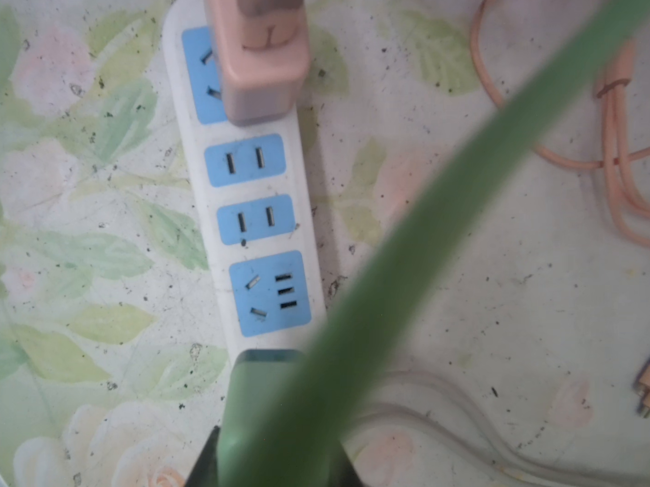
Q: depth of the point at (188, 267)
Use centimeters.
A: 15.6 cm, roughly.
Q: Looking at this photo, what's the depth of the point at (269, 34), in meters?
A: Approximately 0.078 m.
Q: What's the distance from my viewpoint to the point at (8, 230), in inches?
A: Roughly 5.2 in from the viewpoint.
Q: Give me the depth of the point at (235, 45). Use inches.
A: Looks like 3.3 in.
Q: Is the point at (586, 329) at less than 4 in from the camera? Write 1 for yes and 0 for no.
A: 0
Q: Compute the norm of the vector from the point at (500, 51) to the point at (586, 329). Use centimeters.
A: It's about 16.7 cm.
